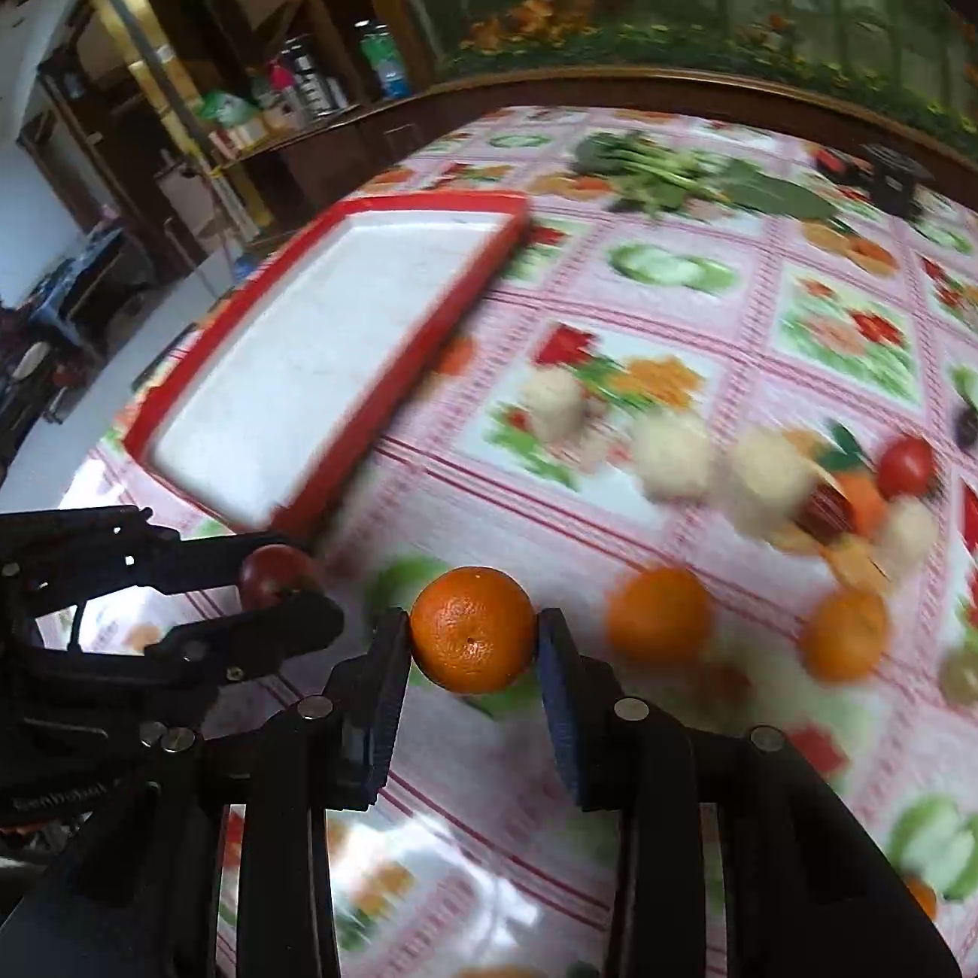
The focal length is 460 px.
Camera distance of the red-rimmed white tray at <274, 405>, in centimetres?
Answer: 27.1
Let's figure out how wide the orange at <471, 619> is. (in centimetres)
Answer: 3.0
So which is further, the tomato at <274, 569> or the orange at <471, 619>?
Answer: tomato
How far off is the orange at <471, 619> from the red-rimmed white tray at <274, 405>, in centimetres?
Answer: 22.2
